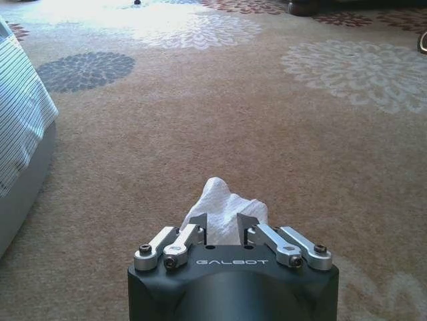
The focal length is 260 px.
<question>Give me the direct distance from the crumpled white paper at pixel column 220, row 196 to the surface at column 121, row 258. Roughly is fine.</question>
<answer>Approximately 12 centimeters.</answer>
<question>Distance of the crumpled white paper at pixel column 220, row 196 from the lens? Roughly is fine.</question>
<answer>Approximately 28 centimeters.</answer>
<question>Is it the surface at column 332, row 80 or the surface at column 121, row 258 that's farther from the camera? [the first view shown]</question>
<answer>The surface at column 332, row 80.</answer>
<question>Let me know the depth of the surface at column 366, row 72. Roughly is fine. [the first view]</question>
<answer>Approximately 59 centimeters.</answer>
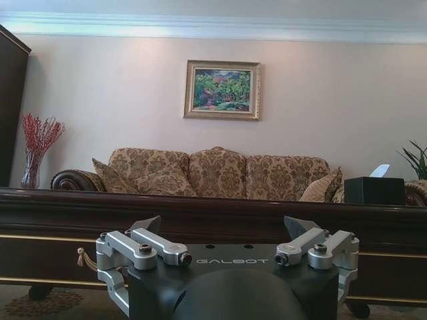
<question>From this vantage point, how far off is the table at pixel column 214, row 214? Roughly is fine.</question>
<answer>Approximately 55 centimeters.</answer>
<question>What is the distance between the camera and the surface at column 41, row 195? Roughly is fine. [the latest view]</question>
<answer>Approximately 55 centimeters.</answer>
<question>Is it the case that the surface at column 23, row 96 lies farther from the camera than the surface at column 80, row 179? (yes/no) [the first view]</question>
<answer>No.</answer>
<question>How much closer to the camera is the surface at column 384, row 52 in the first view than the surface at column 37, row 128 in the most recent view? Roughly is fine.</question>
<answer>188 centimeters.</answer>
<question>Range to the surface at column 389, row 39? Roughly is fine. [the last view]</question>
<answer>Approximately 283 centimeters.</answer>
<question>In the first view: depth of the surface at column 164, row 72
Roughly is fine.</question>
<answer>Approximately 60 centimeters.</answer>
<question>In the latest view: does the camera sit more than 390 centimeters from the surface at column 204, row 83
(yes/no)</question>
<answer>No.</answer>
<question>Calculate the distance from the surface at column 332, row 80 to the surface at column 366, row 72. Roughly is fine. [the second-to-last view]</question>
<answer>Approximately 11 centimeters.</answer>
